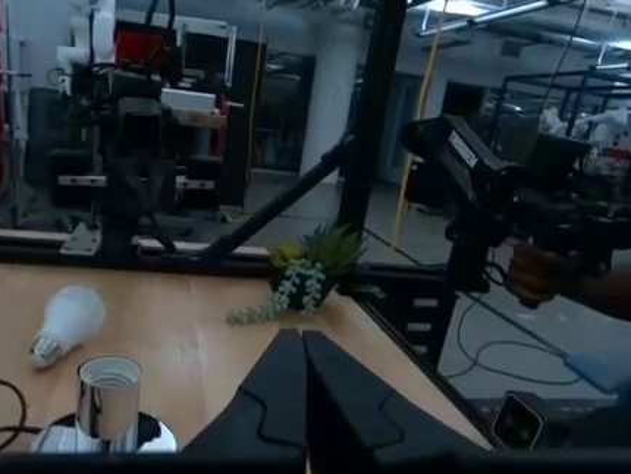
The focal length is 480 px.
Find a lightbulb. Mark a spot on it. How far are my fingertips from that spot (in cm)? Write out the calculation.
Where the fingertips would meet: pixel (303, 351), depth ≈ 11.0 cm
Lightbulb: pixel (74, 314), depth ≈ 46.0 cm
Forward = object depth − fingertip depth = 46.0 − 11.0 = 35.0 cm
Right of the fingertips ≈ -18.9 cm
Down from the fingertips ≈ 2.6 cm
Distance = √(forward² + right² + down²) = √(35.0² + (-18.9)² + 2.6²) = 39.9 cm
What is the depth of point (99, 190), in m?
0.518
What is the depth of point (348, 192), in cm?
71.0
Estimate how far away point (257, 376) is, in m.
0.080
